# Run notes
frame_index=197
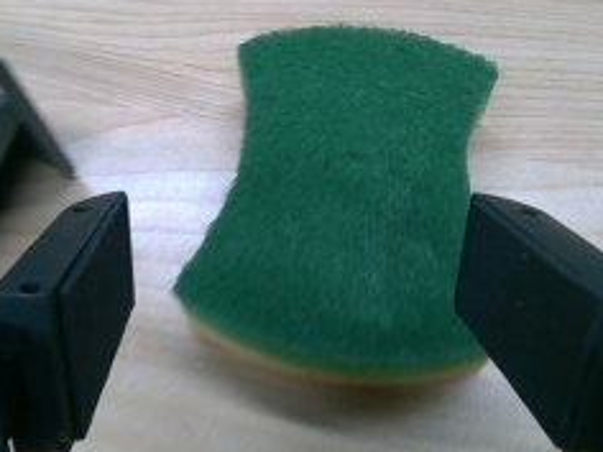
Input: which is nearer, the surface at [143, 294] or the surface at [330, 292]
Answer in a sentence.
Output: Weighing the surface at [143, 294] against the surface at [330, 292] for camera distance, the nearer is the surface at [330, 292].
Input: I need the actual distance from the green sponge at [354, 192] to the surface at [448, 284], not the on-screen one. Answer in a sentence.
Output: Taking depth into account, the green sponge at [354, 192] and the surface at [448, 284] are 3cm apart.
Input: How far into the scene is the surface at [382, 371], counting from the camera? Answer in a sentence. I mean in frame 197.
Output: The camera is separated from the surface at [382, 371] by 13cm.
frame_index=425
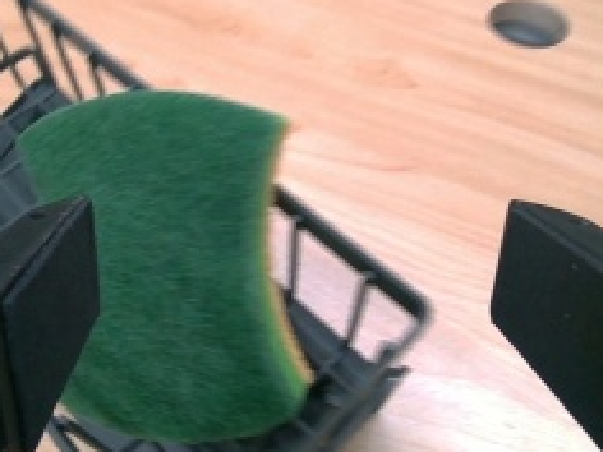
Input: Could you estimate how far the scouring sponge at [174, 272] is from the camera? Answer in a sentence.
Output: Relative to the camera, the scouring sponge at [174, 272] sits at a depth of 15cm.
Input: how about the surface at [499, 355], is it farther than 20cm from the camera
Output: yes
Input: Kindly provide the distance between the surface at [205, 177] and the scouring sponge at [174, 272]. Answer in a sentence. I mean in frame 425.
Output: The surface at [205, 177] and the scouring sponge at [174, 272] are 3cm apart.
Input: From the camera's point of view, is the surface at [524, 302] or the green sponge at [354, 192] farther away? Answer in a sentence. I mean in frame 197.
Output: Out of the green sponge at [354, 192] and the surface at [524, 302], the one further from the camera is the green sponge at [354, 192].
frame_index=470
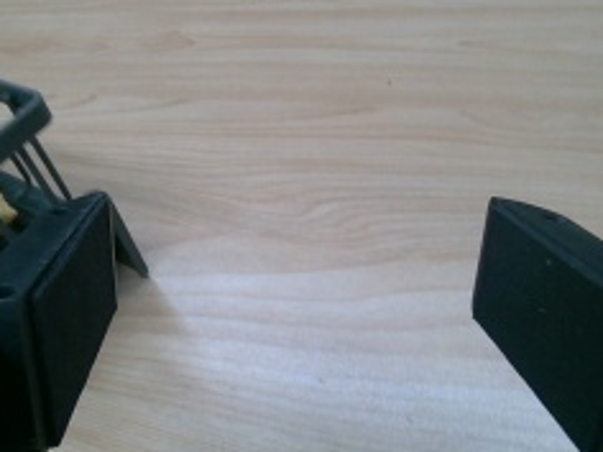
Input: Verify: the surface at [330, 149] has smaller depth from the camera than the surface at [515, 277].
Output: no
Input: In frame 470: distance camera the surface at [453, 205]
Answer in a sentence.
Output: Looking through the camera, the surface at [453, 205] is about 25cm away.
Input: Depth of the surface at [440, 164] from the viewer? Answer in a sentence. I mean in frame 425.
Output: The surface at [440, 164] appears at a camera distance of 31cm.
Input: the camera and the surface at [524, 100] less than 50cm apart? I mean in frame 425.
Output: yes
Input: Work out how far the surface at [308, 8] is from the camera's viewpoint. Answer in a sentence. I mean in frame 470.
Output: The estimated depth of the surface at [308, 8] from the camera is 38cm.
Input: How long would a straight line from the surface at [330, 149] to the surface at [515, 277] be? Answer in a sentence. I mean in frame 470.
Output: Measured in 3D, the distance from the surface at [330, 149] to the surface at [515, 277] is 20cm.
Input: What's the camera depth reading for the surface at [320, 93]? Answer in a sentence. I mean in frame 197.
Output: The surface at [320, 93] appears at a camera distance of 16cm.
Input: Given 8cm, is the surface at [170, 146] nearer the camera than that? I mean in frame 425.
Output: no
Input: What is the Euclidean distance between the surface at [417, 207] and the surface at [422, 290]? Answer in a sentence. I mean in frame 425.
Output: The surface at [417, 207] and the surface at [422, 290] are 5cm apart.
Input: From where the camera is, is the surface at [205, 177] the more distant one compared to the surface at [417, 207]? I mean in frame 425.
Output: no
